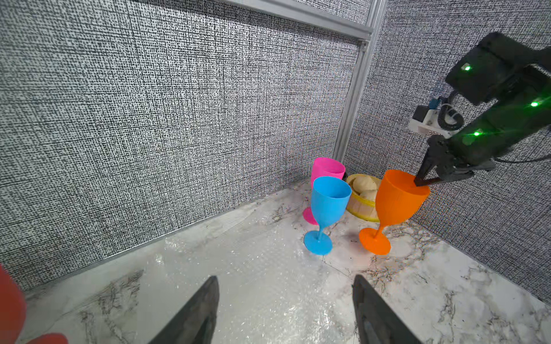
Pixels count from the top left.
The orange plastic goblet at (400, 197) is positioned to the gripper's right.
In this image, the depth of the orange plastic goblet is roughly 36.4 centimetres.
